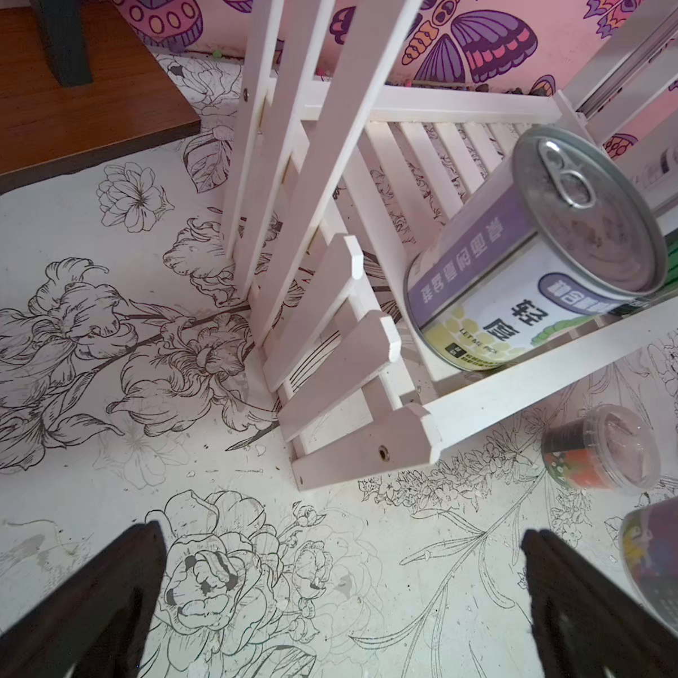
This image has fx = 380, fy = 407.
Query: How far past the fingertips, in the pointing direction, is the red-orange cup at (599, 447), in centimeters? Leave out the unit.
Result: 17.5
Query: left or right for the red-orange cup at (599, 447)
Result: right
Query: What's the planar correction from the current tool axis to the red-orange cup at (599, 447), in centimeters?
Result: right by 20.9 and down by 13.1
